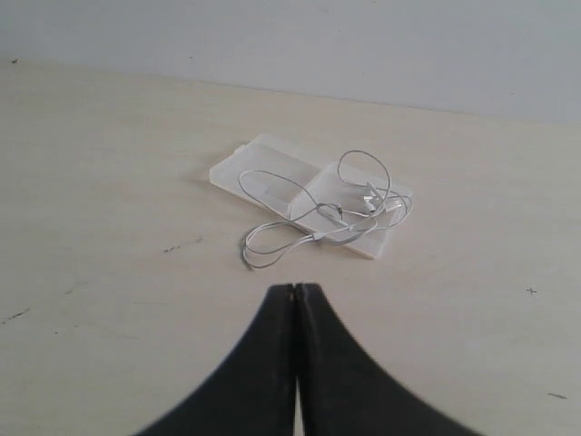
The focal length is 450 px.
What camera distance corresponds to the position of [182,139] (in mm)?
516

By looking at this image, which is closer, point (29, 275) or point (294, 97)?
point (29, 275)

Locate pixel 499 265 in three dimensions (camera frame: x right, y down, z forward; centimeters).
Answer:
(19.8, 6.4, 42.3)

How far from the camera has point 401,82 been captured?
67.8 cm

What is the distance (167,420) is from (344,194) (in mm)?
422

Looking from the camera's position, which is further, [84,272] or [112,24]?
[112,24]

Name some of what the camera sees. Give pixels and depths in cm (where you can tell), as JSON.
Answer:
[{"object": "earbuds", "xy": [372, 203], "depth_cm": 47.0}, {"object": "clear case", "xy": [259, 165]}]

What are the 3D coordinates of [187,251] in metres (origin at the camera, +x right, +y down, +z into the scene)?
(-0.084, 0.044, 0.372)

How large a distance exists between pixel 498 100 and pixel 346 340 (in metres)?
0.72

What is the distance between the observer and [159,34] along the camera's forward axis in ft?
2.00

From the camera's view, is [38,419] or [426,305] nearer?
[38,419]

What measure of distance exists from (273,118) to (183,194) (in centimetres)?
21.1

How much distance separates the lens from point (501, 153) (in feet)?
2.04

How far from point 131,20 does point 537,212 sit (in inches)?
21.91

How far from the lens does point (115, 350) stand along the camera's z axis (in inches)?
11.43

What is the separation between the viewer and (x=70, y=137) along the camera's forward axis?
480 mm

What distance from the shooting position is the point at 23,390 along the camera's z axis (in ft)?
0.85

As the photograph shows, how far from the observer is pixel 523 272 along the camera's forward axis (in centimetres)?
42.1
